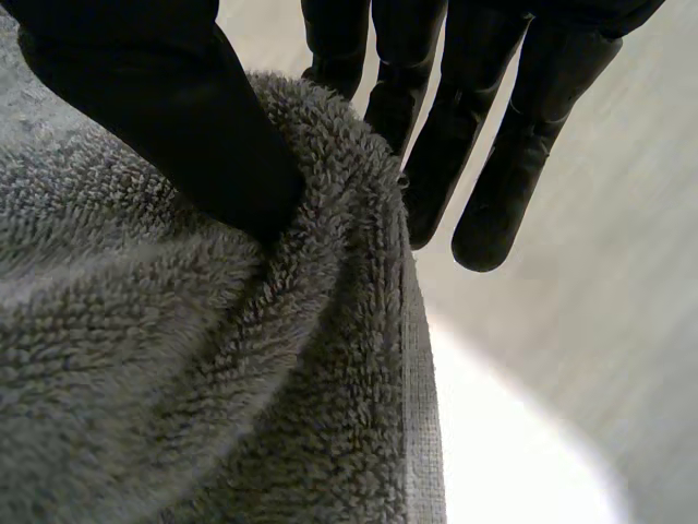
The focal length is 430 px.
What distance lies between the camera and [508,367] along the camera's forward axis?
0.59 m

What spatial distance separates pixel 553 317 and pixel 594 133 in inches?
9.67

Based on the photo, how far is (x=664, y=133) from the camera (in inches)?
19.86

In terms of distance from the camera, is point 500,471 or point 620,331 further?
point 620,331

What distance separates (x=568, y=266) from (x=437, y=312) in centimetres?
18.4

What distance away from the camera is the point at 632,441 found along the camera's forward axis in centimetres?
57.6

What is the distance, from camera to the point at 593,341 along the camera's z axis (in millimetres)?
575

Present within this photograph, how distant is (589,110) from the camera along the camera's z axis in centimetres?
53.1

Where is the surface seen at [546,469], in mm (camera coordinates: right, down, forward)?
(202, 211, 425)

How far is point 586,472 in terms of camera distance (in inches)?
18.38

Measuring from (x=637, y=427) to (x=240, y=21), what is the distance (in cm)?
83.3

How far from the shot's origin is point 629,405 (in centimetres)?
57.0

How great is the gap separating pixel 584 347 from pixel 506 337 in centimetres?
10.0

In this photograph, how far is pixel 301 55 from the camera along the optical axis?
66.0 centimetres

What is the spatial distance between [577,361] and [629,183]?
24.5 centimetres

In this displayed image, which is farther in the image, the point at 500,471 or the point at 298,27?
the point at 298,27

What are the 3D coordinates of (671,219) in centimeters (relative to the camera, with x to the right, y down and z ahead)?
(39.7, -4.7, 51.7)

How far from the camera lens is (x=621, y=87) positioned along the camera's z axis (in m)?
0.51

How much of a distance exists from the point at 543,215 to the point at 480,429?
0.31 meters

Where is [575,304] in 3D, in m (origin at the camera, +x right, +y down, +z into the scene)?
(0.311, 0.061, 0.577)
